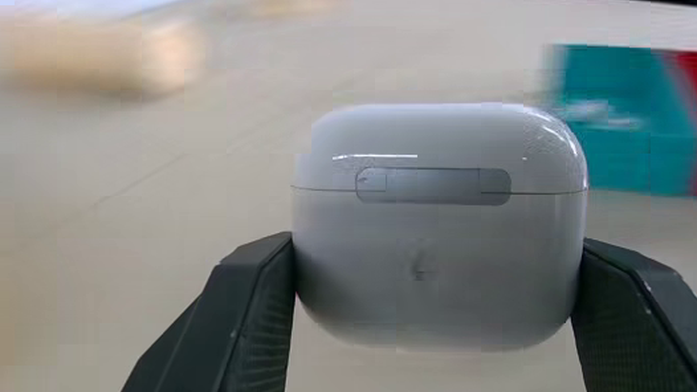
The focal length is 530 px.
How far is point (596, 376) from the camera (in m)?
0.085
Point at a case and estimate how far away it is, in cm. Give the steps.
Position in the image: (437, 225)
Edge pixels: (293, 227), (585, 227)
Apparent size = 585 - 293 = 292 px
True size ~ 5.0 cm
Depth = focal length * true size / apparent size = 530 * 5.0 / 292 = 9.1 cm
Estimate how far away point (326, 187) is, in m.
0.090
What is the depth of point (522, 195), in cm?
8.7
